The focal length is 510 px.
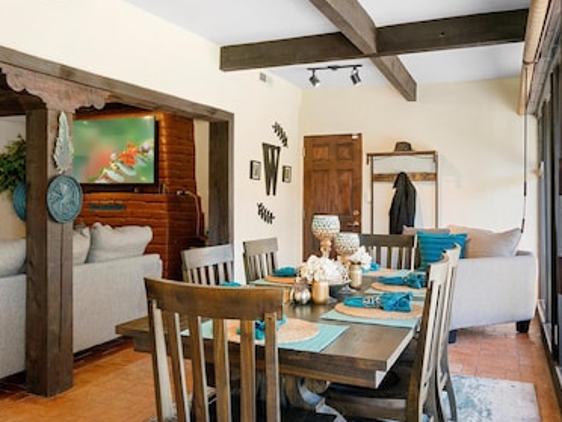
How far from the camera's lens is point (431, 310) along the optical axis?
183cm

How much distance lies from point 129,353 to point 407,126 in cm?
443

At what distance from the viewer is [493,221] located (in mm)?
6332

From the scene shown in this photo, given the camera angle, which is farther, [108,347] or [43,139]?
[108,347]

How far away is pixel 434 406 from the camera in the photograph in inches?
88.4

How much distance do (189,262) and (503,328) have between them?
360 centimetres

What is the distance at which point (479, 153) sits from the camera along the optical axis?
6375 mm

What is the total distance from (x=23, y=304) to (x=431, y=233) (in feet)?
11.7

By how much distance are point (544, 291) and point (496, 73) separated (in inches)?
99.4

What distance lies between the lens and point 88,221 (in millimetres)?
7172

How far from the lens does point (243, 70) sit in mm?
5147

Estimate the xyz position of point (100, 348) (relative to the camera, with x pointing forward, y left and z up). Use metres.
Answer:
(4.22, 1.49, -1.13)

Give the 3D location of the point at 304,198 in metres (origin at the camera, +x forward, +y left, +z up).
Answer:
(7.12, -0.32, 0.17)

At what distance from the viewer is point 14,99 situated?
320cm

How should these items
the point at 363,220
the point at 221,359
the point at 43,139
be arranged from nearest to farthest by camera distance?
the point at 221,359
the point at 43,139
the point at 363,220

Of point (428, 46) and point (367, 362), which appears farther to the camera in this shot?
point (428, 46)

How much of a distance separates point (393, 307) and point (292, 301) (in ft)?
1.47

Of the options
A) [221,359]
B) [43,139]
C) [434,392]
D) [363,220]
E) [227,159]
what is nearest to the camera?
[221,359]

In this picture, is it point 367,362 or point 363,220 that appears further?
point 363,220

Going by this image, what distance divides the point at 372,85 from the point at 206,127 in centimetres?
245

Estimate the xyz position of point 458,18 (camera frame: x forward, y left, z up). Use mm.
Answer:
(4101, -1402, 1520)

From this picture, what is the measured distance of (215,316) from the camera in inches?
55.5

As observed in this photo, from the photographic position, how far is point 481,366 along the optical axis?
12.6 feet
